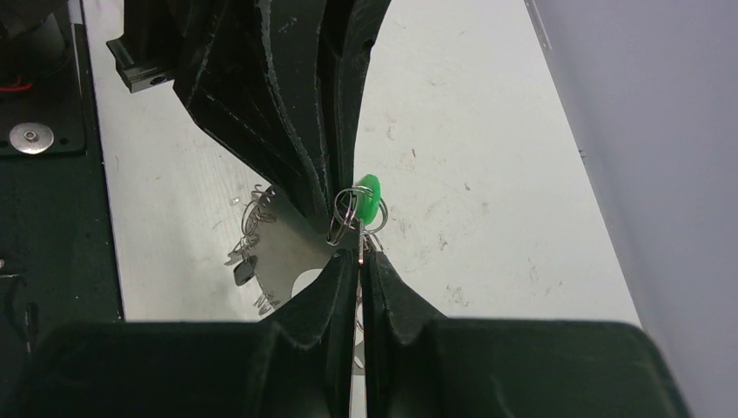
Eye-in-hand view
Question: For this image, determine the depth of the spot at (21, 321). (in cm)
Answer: 28.7 cm

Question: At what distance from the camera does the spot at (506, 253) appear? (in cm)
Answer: 52.9 cm

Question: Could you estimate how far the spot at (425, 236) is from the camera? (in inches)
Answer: 18.7 in

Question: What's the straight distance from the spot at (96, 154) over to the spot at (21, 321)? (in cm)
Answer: 14.8 cm

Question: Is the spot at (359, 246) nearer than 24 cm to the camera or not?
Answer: Yep

